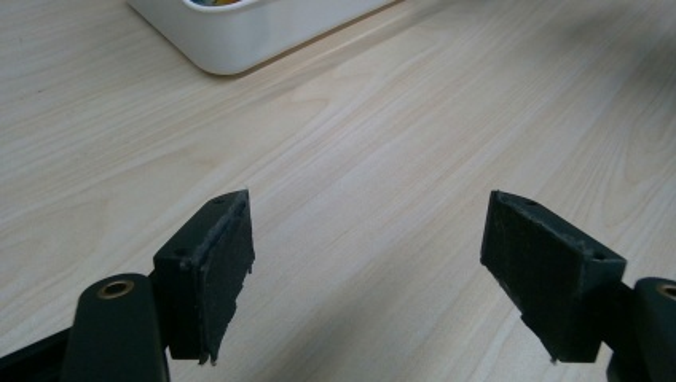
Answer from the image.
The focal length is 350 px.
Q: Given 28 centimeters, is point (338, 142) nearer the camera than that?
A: Yes.
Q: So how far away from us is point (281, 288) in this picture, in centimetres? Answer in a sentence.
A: From where the picture was taken, point (281, 288) is about 15.3 centimeters away.
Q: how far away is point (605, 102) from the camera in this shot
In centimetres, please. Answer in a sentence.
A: The image puts point (605, 102) at a depth of 25.0 centimeters.
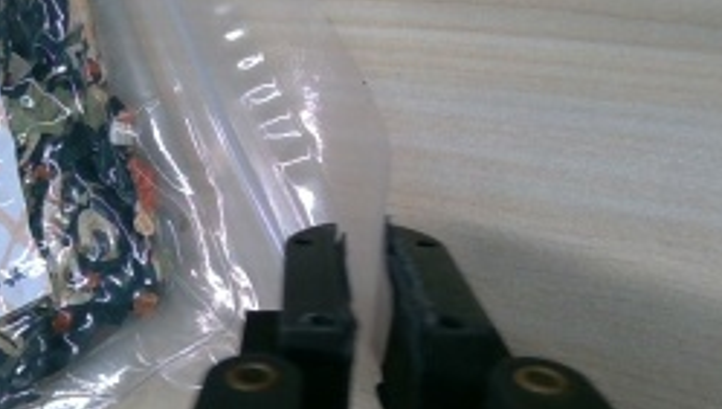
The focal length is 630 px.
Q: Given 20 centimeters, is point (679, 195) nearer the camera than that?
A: Yes.
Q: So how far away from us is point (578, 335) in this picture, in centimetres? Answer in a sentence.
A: From where the picture was taken, point (578, 335) is about 11.4 centimeters away.
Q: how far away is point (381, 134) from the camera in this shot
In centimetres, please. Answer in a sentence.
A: The image puts point (381, 134) at a depth of 12.8 centimeters.
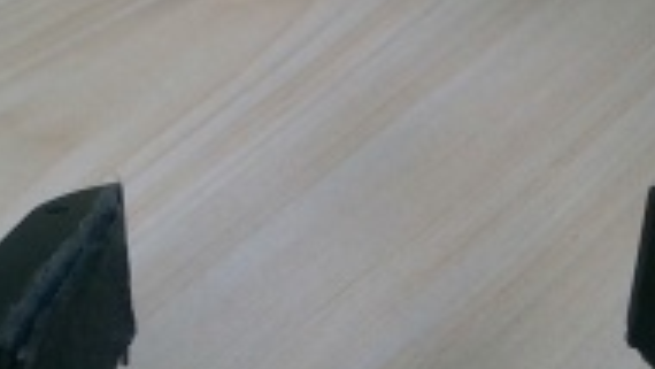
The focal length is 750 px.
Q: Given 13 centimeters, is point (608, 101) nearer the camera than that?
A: No.
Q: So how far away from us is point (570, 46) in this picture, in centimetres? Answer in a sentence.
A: From where the picture was taken, point (570, 46) is about 21.6 centimeters away.
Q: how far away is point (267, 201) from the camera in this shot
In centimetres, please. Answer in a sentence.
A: The image puts point (267, 201) at a depth of 18.1 centimeters.
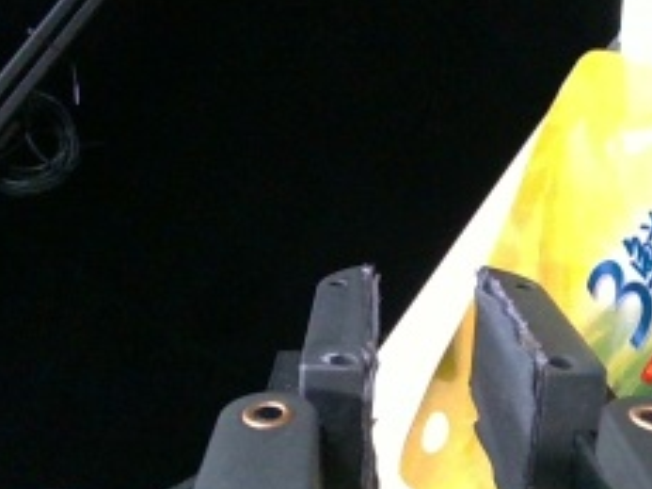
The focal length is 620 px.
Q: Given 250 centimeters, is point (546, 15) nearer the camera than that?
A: Yes.
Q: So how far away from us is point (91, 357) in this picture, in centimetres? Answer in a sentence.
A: From where the picture was taken, point (91, 357) is about 96.7 centimeters away.
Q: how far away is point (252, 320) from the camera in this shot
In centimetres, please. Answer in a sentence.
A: The image puts point (252, 320) at a depth of 105.2 centimeters.
